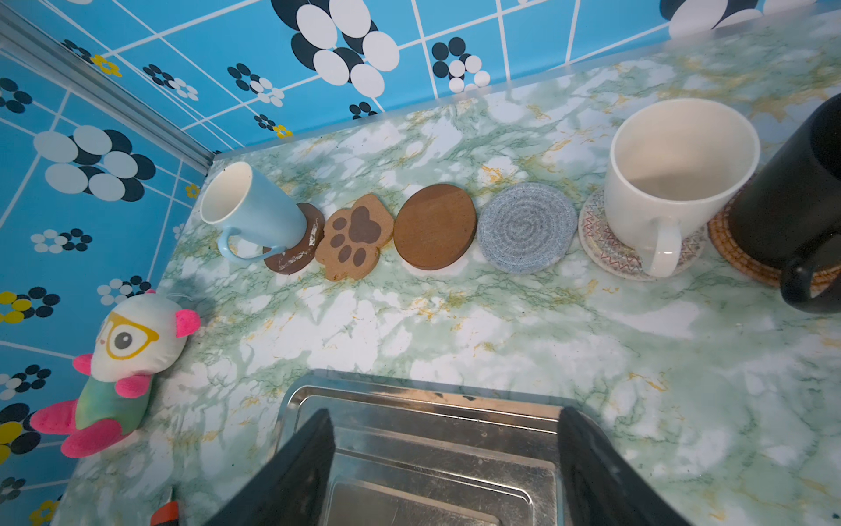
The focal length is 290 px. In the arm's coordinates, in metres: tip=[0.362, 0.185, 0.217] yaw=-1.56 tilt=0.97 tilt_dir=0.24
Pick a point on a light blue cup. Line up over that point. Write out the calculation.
Light blue cup: pixel (252, 211)
Going straight down, the gripper lands at: (510, 420)
Gap right in the image ≈ -0.278 m
Gap up in the image ≈ 0.212 m
Image right, in the arm's axes = (cos(yaw), sin(yaw)) = (cos(-1.56), sin(-1.56)) = (0.011, -1.000)
Image up, in the arm's axes = (-sin(yaw), cos(yaw)) = (1.000, 0.011)
Move = gap right × image right + gap up × image up = -0.278 × (0.011, -1.000) + 0.212 × (1.000, 0.011) = (0.209, 0.280) m
New position = tip + move = (0.362, 0.185) + (0.209, 0.280) = (0.571, 0.465) m
Distance to move = √(0.209² + 0.280²) = 0.349 m
Lined up before the move (within 0.02 m)? 0.349 ≥ 0.02, so no
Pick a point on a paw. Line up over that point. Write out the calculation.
Paw: pixel (353, 236)
Going straight down, the gripper lands at: (510, 420)
Gap right in the image ≈ -0.195 m
Gap up in the image ≈ 0.215 m
Image right, in the arm's axes = (cos(yaw), sin(yaw)) = (cos(-1.56), sin(-1.56)) = (0.011, -1.000)
Image up, in the arm's axes = (-sin(yaw), cos(yaw)) = (1.000, 0.011)
Move = gap right × image right + gap up × image up = -0.195 × (0.011, -1.000) + 0.215 × (1.000, 0.011) = (0.213, 0.197) m
New position = tip + move = (0.362, 0.185) + (0.213, 0.197) = (0.575, 0.382) m
Distance to move = √(0.213² + 0.197²) = 0.290 m
Lined up before the move (within 0.02 m)? 0.290 ≥ 0.02, so no
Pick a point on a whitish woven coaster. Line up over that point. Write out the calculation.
Whitish woven coaster: pixel (609, 255)
Going straight down, the gripper lands at: (510, 420)
Gap right in the image ≈ 0.110 m
Gap up in the image ≈ 0.135 m
Image right, in the arm's axes = (cos(yaw), sin(yaw)) = (cos(-1.56), sin(-1.56)) = (0.011, -1.000)
Image up, in the arm's axes = (-sin(yaw), cos(yaw)) = (1.000, 0.011)
Move = gap right × image right + gap up × image up = 0.110 × (0.011, -1.000) + 0.135 × (1.000, 0.011) = (0.136, -0.109) m
New position = tip + move = (0.362, 0.185) + (0.136, -0.109) = (0.498, 0.076) m
Distance to move = √(0.136² + (-0.109)²) = 0.174 m
Lined up before the move (within 0.02 m)? 0.174 ≥ 0.02, so no
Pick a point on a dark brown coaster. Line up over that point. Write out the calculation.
Dark brown coaster: pixel (295, 259)
Going straight down, the gripper lands at: (510, 420)
Gap right in the image ≈ -0.290 m
Gap up in the image ≈ 0.195 m
Image right, in the arm's axes = (cos(yaw), sin(yaw)) = (cos(-1.56), sin(-1.56)) = (0.011, -1.000)
Image up, in the arm's axes = (-sin(yaw), cos(yaw)) = (1.000, 0.011)
Move = gap right × image right + gap up × image up = -0.290 × (0.011, -1.000) + 0.195 × (1.000, 0.011) = (0.192, 0.292) m
New position = tip + move = (0.362, 0.185) + (0.192, 0.292) = (0.554, 0.477) m
Distance to move = √(0.192² + 0.292²) = 0.349 m
Lined up before the move (within 0.02 m)? 0.349 ≥ 0.02, so no
